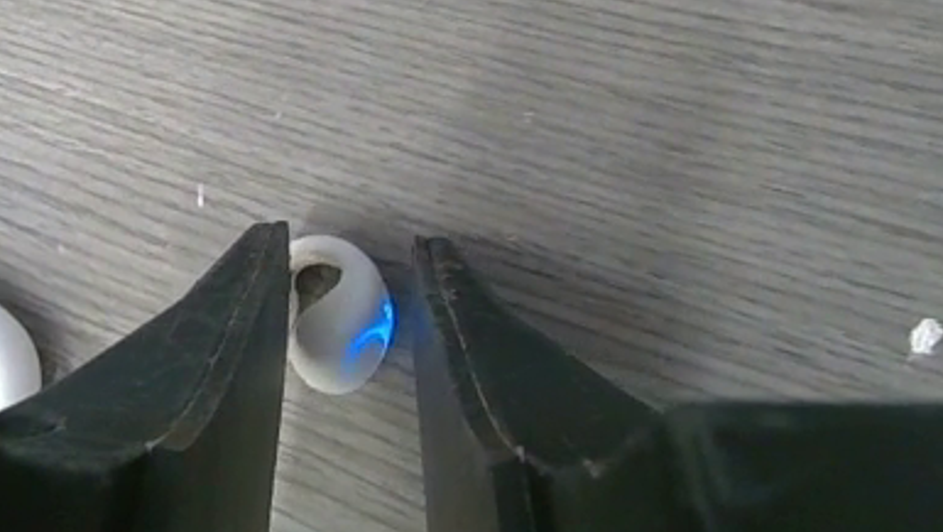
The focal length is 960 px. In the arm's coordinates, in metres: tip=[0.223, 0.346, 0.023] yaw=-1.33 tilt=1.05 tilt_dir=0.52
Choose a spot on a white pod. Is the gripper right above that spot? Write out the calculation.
White pod: pixel (341, 334)
Going straight down, the gripper lands at: (349, 266)
Offset right in the picture ≈ 0.001 m
Offset up in the picture ≈ -0.010 m
Picture right, in the arm's axes = (cos(yaw), sin(yaw)) = (cos(-1.33), sin(-1.33)) = (0.238, -0.971)
Picture up, in the arm's axes = (-sin(yaw), cos(yaw)) = (0.971, 0.238)
Move = offset right × picture right + offset up × picture up = 0.001 × (0.238, -0.971) + (-0.010) × (0.971, 0.238) = (-0.009, -0.003) m
Target = tip + move = (0.223, 0.346) + (-0.009, -0.003) = (0.214, 0.343) m
Distance to move = √((-0.009)² + (-0.003)²) = 0.009 m
Lined up (within 0.02 m)? 0.009 < 0.02, so yes
